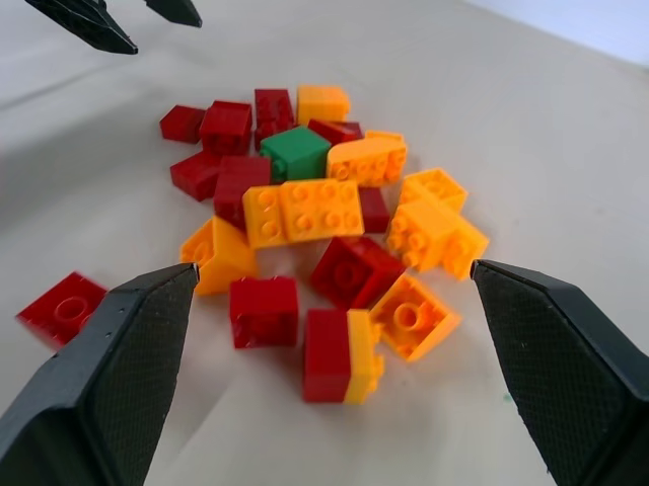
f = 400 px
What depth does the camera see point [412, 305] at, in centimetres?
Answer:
19.1
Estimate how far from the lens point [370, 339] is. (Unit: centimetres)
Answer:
16.7
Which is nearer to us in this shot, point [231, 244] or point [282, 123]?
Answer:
point [231, 244]
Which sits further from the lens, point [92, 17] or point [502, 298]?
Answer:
point [92, 17]
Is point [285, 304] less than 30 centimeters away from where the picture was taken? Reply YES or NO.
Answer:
YES.
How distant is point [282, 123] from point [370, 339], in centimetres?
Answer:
19.5
